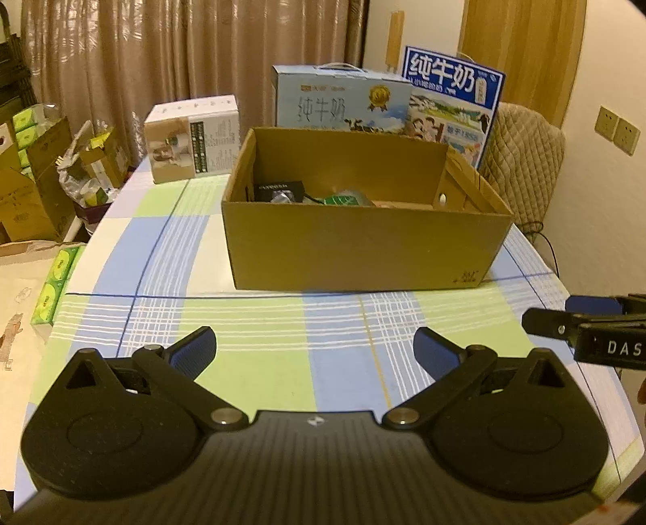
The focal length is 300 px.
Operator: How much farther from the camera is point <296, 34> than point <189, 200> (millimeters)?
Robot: 616 millimetres.
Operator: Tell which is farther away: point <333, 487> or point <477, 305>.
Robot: Point <477, 305>.
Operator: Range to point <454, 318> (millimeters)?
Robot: 349 millimetres.
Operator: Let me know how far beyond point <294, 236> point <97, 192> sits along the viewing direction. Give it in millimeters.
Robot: 530 millimetres.
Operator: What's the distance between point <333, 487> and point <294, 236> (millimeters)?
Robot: 271 millimetres.
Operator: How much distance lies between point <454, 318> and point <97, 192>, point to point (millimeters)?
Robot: 1096 millimetres.
